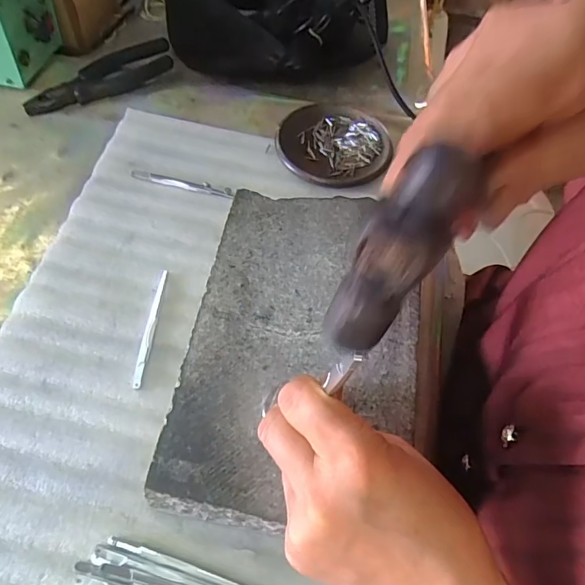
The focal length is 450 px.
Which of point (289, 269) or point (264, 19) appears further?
point (264, 19)

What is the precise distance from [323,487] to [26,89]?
527mm

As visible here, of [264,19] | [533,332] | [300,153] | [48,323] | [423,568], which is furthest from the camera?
[264,19]

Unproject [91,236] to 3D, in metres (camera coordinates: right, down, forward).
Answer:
(-0.177, -0.050, 0.393)

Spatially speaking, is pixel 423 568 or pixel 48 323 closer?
pixel 423 568

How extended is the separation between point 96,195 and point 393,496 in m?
0.375

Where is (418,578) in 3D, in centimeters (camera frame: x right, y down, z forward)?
(4.9, 11.1, 17.3)

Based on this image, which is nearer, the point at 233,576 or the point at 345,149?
the point at 233,576

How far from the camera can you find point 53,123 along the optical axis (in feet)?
1.532

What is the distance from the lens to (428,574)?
0.567 feet

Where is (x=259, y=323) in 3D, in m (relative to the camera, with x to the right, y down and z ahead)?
(-0.022, 0.021, 0.304)

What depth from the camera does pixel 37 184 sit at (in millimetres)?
425

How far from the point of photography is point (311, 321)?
30.7 centimetres

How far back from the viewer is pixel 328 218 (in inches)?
13.88

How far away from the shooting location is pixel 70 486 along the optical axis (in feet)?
0.967

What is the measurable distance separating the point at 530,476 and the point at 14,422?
0.326 metres

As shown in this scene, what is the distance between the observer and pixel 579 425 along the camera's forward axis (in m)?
0.207

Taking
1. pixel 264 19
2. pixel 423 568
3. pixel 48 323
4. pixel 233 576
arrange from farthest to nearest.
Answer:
1. pixel 264 19
2. pixel 48 323
3. pixel 233 576
4. pixel 423 568

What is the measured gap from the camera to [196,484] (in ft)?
0.820

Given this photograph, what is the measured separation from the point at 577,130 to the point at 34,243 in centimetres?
40.0

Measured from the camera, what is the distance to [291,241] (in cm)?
33.9

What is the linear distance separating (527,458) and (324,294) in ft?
0.512

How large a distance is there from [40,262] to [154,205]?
10.9 cm
